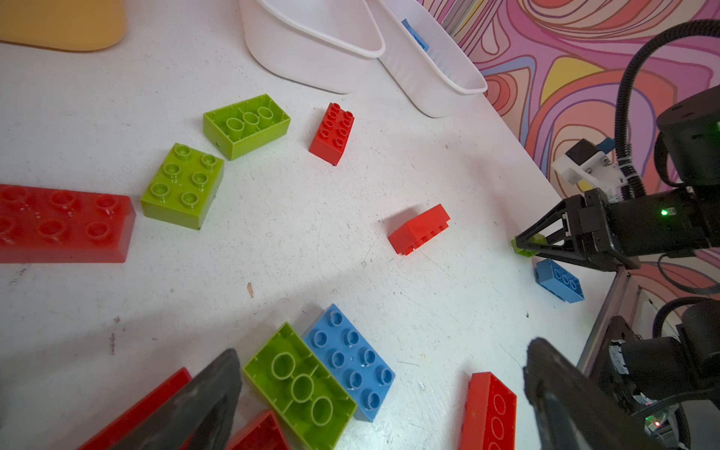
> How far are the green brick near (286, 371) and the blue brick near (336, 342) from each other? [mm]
34 millimetres.
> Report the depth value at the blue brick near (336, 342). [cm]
16.4 centimetres.
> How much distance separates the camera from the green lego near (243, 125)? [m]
0.207 metres.
